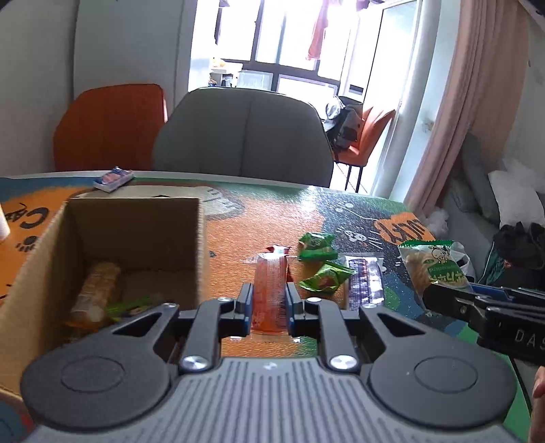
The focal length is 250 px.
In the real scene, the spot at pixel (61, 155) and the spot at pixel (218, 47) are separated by 261 cm, point to point.
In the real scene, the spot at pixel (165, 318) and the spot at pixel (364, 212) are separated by 47 cm, point to point.
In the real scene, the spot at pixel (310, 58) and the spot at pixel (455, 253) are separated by 215 cm, point to point.
